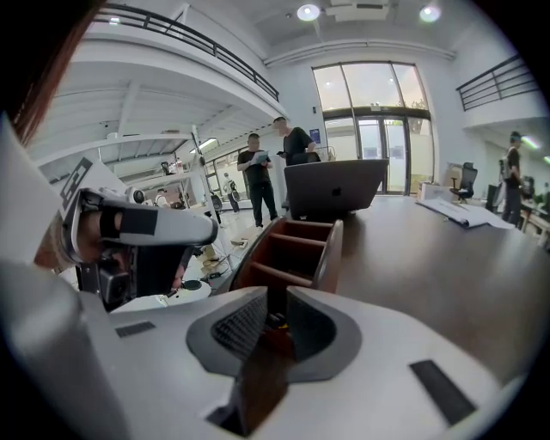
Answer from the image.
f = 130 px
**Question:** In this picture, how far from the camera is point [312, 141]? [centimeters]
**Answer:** 144.8

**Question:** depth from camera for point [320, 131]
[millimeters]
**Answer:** 3017

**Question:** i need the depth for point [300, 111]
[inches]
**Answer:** 116.2

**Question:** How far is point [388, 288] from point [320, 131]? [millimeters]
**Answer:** 3967

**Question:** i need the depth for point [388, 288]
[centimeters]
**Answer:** 16.3

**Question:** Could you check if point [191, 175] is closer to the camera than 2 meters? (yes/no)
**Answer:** Yes

